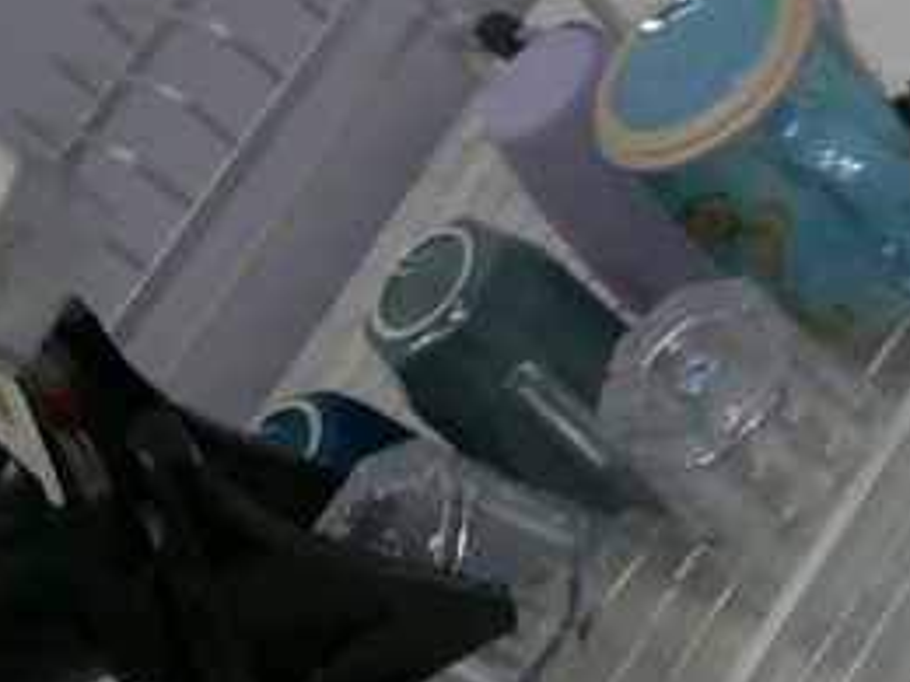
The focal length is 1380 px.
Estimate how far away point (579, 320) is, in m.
0.485
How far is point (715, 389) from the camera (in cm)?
40.7
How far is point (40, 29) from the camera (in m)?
0.712
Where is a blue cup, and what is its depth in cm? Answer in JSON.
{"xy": [785, 166], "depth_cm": 43.0}
